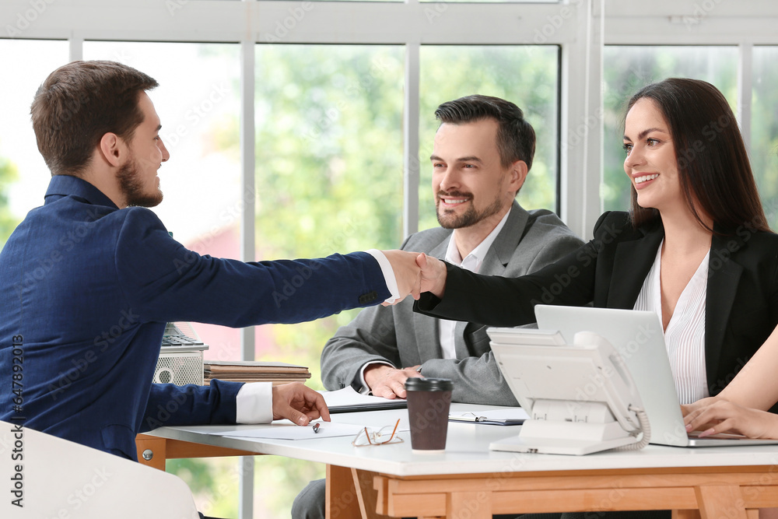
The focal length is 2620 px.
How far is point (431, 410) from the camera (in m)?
4.468
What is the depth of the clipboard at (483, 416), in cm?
488.8
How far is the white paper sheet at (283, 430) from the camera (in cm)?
475.3
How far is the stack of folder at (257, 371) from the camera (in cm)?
524.6
